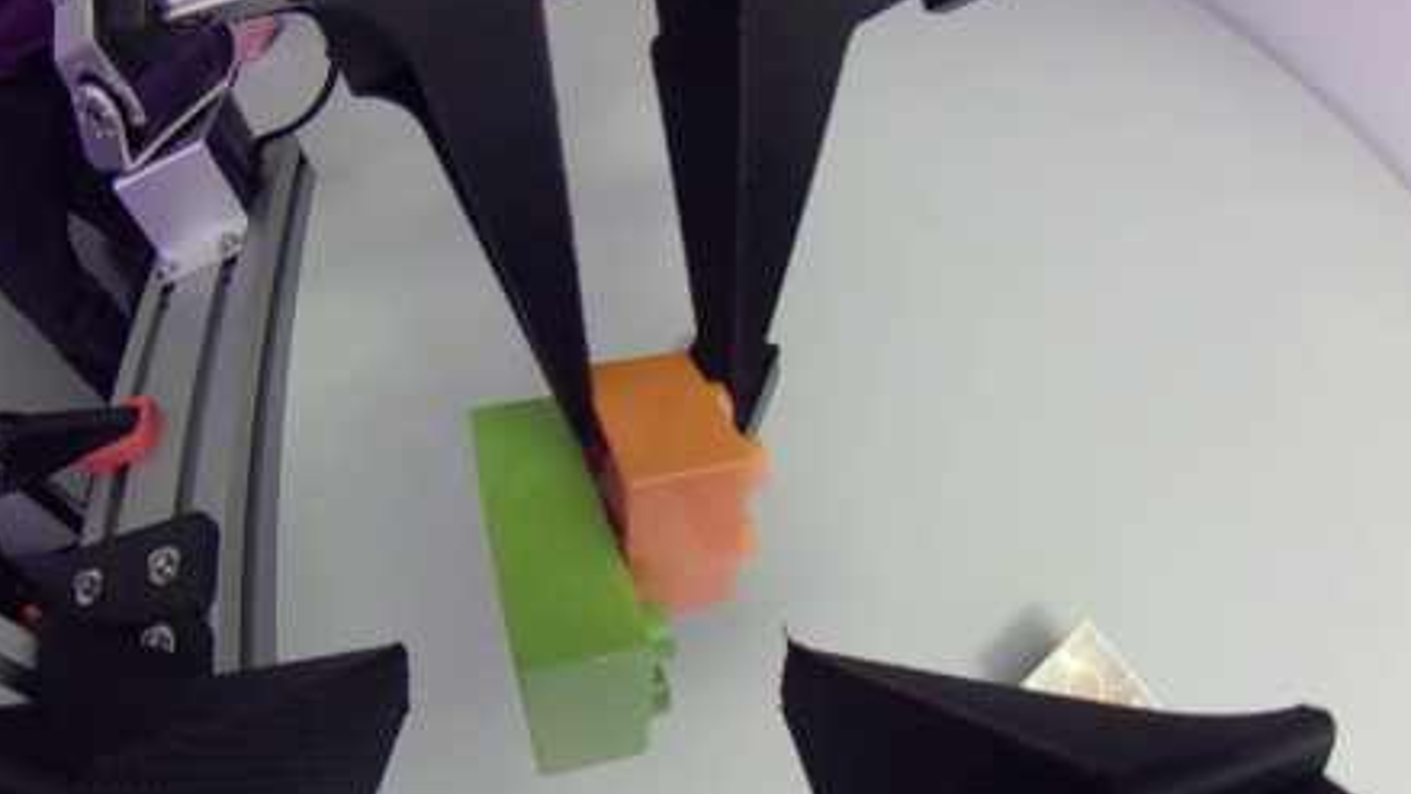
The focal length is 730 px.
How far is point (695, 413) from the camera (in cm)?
11.1
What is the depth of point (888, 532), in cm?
23.5
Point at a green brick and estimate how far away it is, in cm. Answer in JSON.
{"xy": [593, 641], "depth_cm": 9.8}
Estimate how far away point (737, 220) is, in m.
0.11
